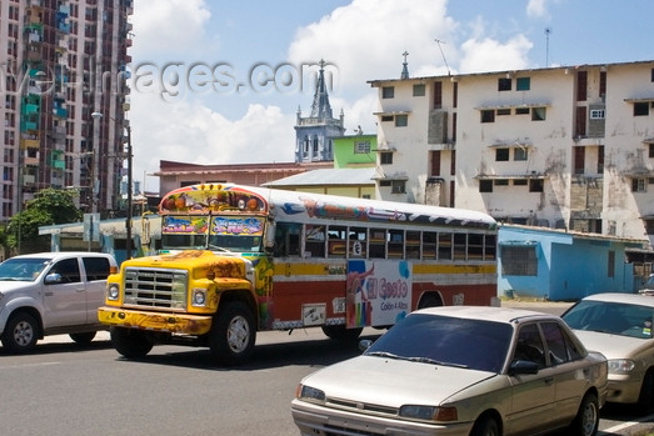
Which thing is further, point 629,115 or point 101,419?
point 629,115

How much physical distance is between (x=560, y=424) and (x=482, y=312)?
1370mm

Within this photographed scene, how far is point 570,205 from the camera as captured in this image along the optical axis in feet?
225

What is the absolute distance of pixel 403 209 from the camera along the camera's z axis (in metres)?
19.9

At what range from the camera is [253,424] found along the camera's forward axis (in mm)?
10494

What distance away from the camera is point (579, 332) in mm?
13199

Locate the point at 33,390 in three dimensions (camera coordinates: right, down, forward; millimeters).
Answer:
(-3825, 2246, 12231)

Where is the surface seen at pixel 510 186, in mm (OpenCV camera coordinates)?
(13620, -2310, 71087)

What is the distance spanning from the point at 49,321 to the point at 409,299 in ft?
23.7

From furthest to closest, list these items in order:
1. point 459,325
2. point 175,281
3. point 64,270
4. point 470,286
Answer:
point 470,286 → point 64,270 → point 175,281 → point 459,325

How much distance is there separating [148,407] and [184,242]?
5697 millimetres

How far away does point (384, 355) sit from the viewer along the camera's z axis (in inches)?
367

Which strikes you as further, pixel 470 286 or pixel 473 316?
pixel 470 286

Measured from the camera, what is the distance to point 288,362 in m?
16.6

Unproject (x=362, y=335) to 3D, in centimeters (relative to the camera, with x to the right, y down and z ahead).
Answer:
(83, 279, 2259)

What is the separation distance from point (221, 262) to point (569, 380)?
7254 millimetres

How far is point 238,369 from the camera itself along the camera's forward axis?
1535 centimetres

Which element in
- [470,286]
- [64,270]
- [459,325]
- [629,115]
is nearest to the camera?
[459,325]

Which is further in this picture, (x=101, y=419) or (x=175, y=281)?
(x=175, y=281)

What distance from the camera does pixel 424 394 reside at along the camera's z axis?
8.04 metres

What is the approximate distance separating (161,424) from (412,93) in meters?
67.4

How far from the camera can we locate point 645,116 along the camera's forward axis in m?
65.5

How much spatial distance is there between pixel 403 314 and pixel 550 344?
391 inches
